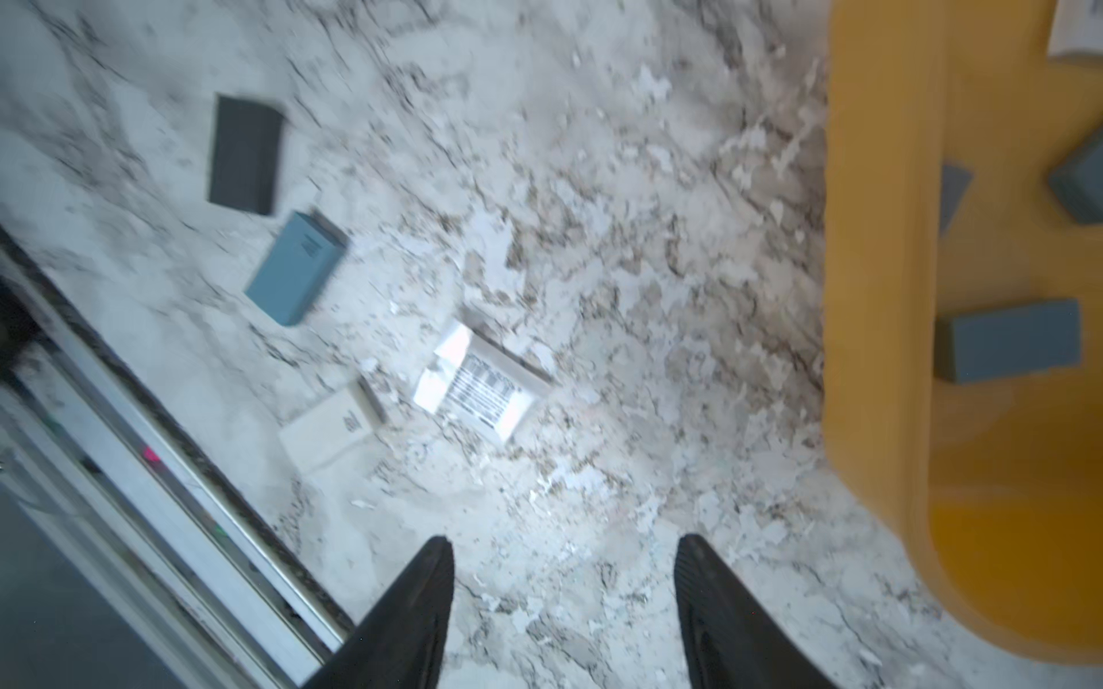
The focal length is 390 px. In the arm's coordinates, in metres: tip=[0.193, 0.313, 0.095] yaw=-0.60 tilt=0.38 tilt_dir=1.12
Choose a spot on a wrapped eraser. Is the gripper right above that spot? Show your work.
Wrapped eraser: at (483, 388)
Going straight down, the gripper lands at: (567, 440)
Error right in the picture ≈ -0.037 m
Error up in the picture ≈ 0.024 m
Picture right, in the arm's axes = (cos(yaw), sin(yaw)) = (cos(-0.60), sin(-0.60)) = (0.825, -0.565)
Picture up, in the arm's axes = (-sin(yaw), cos(yaw)) = (0.565, 0.825)
Move = error right · picture right + error up · picture up = -0.037 · (0.825, -0.565) + 0.024 · (0.565, 0.825) = (-0.017, 0.041) m
Goal = tip + move = (0.193, 0.313) + (-0.017, 0.041) = (0.176, 0.354) m
Length of the move = √((-0.017)² + 0.041²) = 0.044 m
Lined up (within 0.02 m)? 0.044 ≥ 0.02, so no
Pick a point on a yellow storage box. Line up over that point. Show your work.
Yellow storage box: at (878, 239)
Going straight down, the gripper lands at: (567, 440)
Error right in the picture ≈ 0.099 m
Error up in the picture ≈ 0.079 m
Picture right, in the arm's axes = (cos(yaw), sin(yaw)) = (cos(-0.60), sin(-0.60)) = (0.825, -0.565)
Picture up, in the arm's axes = (-sin(yaw), cos(yaw)) = (0.565, 0.825)
Move = error right · picture right + error up · picture up = 0.099 · (0.825, -0.565) + 0.079 · (0.565, 0.825) = (0.126, 0.009) m
Goal = tip + move = (0.193, 0.313) + (0.126, 0.009) = (0.319, 0.322) m
Length of the move = √(0.126² + 0.009²) = 0.126 m
Lined up before the move (within 0.02 m)? 0.126 ≥ 0.02, so no
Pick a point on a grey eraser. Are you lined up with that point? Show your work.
Grey eraser: at (1009, 349)
Going straight down, the gripper lands at: (567, 440)
Error right in the picture ≈ 0.173 m
Error up in the picture ≈ 0.045 m
Picture right, in the arm's axes = (cos(yaw), sin(yaw)) = (cos(-0.60), sin(-0.60)) = (0.825, -0.565)
Picture up, in the arm's axes = (-sin(yaw), cos(yaw)) = (0.565, 0.825)
Move = error right · picture right + error up · picture up = 0.173 · (0.825, -0.565) + 0.045 · (0.565, 0.825) = (0.168, -0.061) m
Goal = tip + move = (0.193, 0.313) + (0.168, -0.061) = (0.361, 0.252) m
Length of the move = √(0.168² + (-0.061)²) = 0.179 m
Lined up (within 0.02 m)? 0.179 ≥ 0.02, so no
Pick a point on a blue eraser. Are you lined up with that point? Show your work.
Blue eraser: at (294, 268)
Going straight down, the gripper lands at: (567, 440)
Error right in the picture ≈ -0.123 m
Error up in the picture ≈ 0.073 m
Picture right, in the arm's axes = (cos(yaw), sin(yaw)) = (cos(-0.60), sin(-0.60)) = (0.825, -0.565)
Picture up, in the arm's axes = (-sin(yaw), cos(yaw)) = (0.565, 0.825)
Move = error right · picture right + error up · picture up = -0.123 · (0.825, -0.565) + 0.073 · (0.565, 0.825) = (-0.060, 0.130) m
Goal = tip + move = (0.193, 0.313) + (-0.060, 0.130) = (0.133, 0.443) m
Length of the move = √((-0.060)² + 0.130²) = 0.143 m
Lined up (within 0.02 m)? 0.143 ≥ 0.02, so no
